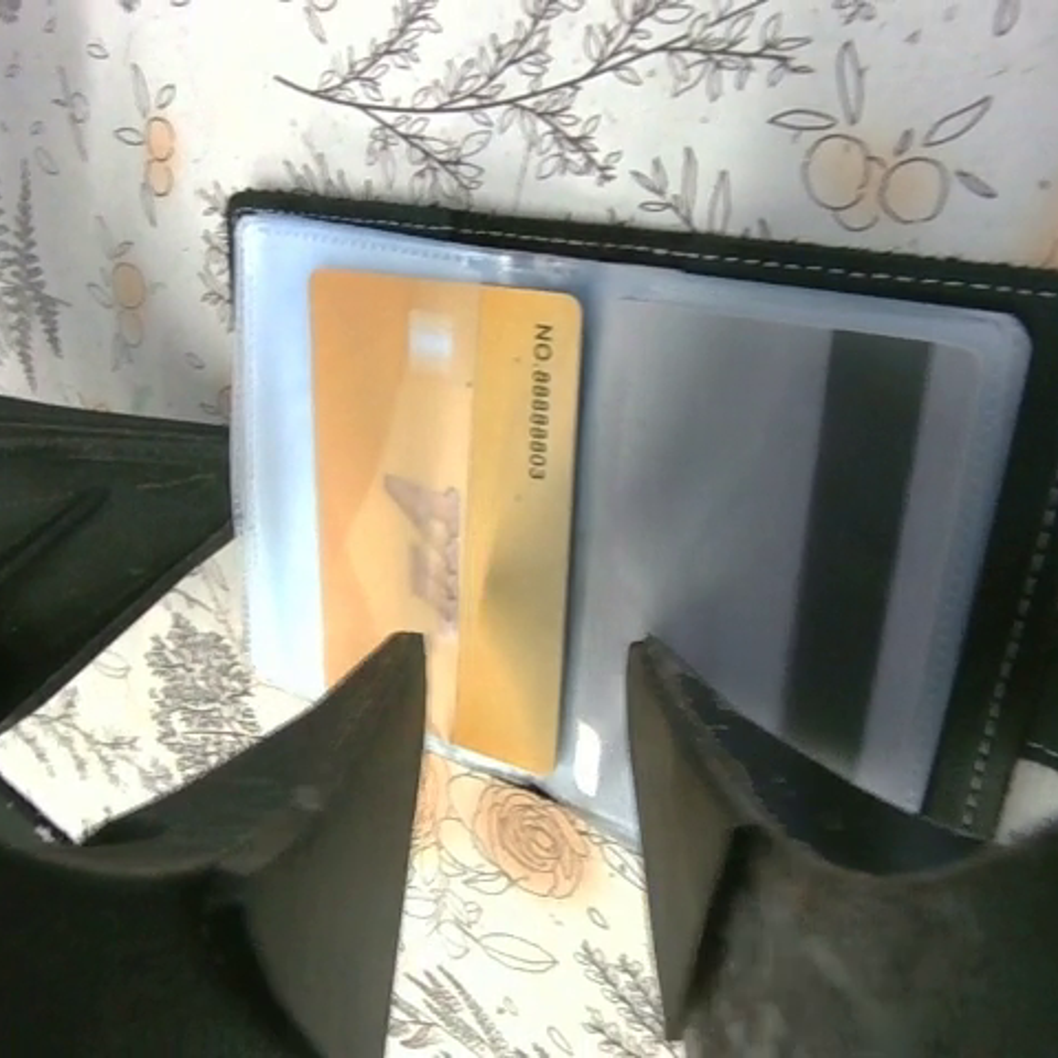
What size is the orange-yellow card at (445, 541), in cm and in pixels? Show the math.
Actual size ≈ 8.3 cm
Endpoints: (445, 283), (445, 737)
Size in pixels = 737 − 283 = 454 px
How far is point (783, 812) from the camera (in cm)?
8.0
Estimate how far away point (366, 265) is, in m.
0.16
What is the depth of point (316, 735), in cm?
10.0
